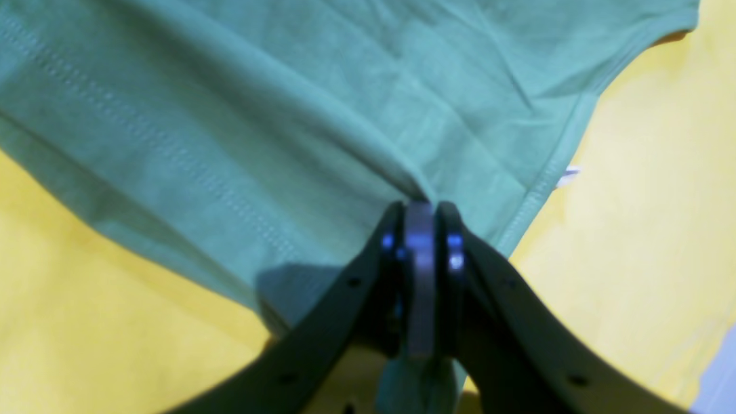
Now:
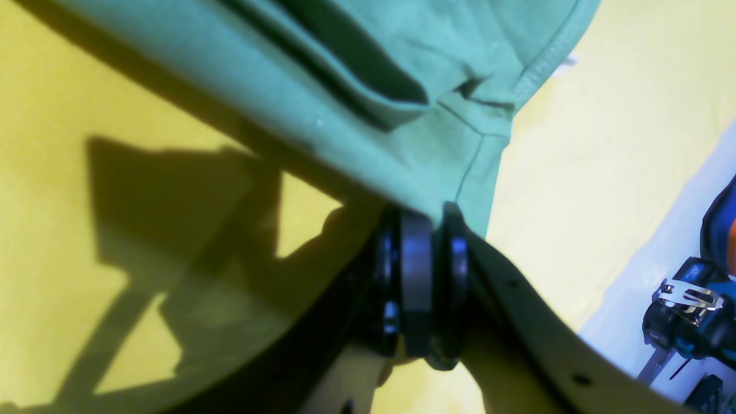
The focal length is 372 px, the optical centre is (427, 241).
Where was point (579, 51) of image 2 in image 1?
[588, 162]
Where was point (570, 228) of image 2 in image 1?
[629, 313]
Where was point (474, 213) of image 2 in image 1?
hidden
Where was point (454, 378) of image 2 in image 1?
out of view
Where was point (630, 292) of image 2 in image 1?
out of view
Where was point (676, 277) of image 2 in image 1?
out of view
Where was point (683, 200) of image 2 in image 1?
out of view
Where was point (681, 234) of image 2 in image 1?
out of view
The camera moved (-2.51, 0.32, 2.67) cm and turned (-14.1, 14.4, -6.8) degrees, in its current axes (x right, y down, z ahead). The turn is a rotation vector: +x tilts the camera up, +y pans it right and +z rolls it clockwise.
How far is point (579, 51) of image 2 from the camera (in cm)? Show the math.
Match in image 1: (588, 162)
Lens distortion: small
With the camera's turn undone = (588, 162) rotated by (14.1, -14.4, 6.8) degrees = (507, 84)
Disparity in x = 507 - 579 = -72 px
Pixels from centre = 507 - 427 = 80 px
Depth = (focal length × move right - pixels from centre × move ahead) / disparity = (372 × (-2.51) - 80 × 2.67) / (-72) = (-933.72 - 213.6) / (-72) = -1147.32 / (-72) = 15.9 cm
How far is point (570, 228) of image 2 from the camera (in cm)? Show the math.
Match in image 1: (629, 313)
Lens distortion: small
With the camera's turn undone = (629, 313) rotated by (14.1, -14.4, 6.8) degrees = (514, 234)
Disparity in x = 514 - 570 = -56 px
Pixels from centre = 514 - 427 = 87 px
Depth = (focal length × move right - pixels from centre × move ahead) / disparity = (372 × (-2.51) - 87 × 2.67) / (-56) = (-933.72 - 232.29) / (-56) = -1166.01 / (-56) = 20.8 cm
